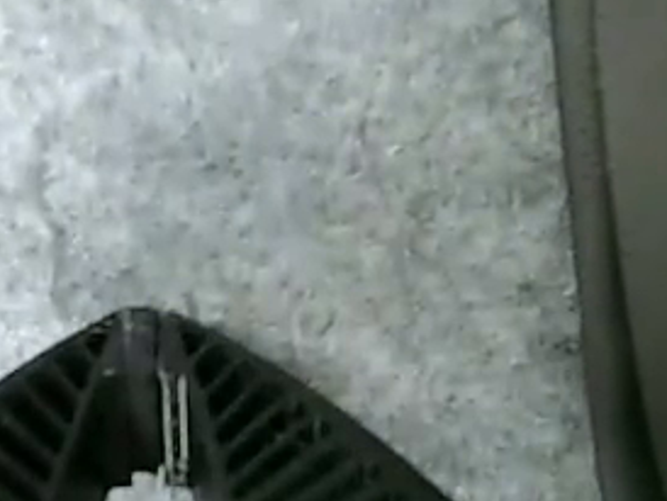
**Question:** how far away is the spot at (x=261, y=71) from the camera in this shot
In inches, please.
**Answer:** 5.4

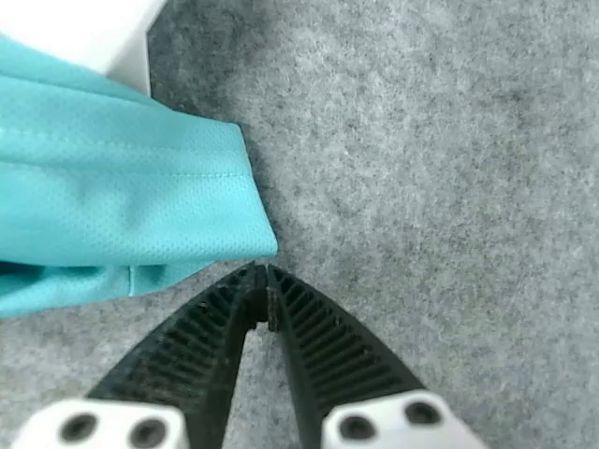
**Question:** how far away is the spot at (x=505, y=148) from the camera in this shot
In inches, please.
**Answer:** 5.8

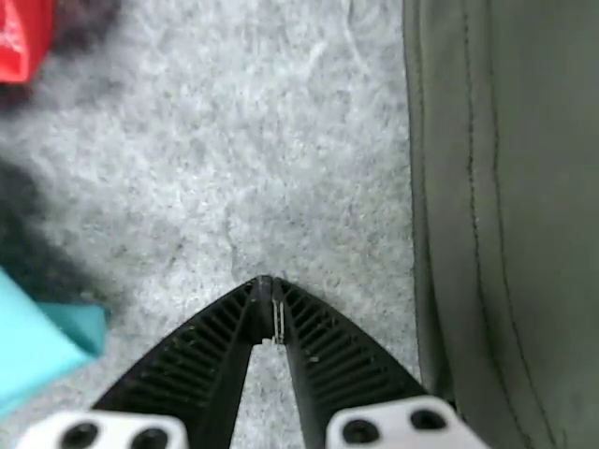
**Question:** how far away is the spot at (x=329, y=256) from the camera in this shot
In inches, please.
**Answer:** 5.5

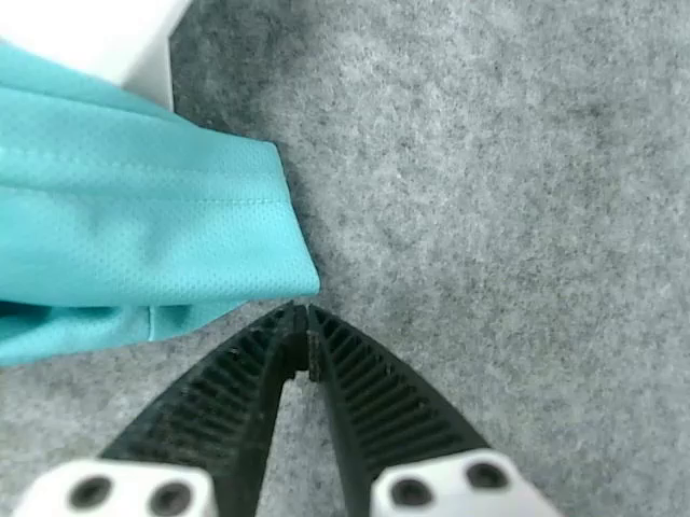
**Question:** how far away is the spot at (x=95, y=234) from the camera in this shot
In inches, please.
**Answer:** 3.8

